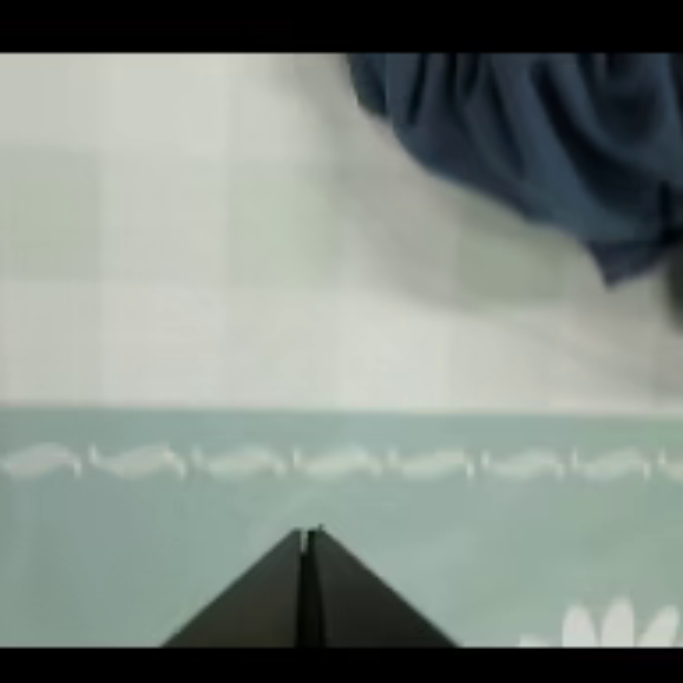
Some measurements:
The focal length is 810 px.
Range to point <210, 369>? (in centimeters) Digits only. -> 29.5
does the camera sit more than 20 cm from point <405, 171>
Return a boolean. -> true
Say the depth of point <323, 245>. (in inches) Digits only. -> 11.6
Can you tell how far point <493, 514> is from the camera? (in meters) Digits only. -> 0.324
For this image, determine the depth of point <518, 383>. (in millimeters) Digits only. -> 317
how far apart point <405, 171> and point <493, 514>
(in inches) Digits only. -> 5.4
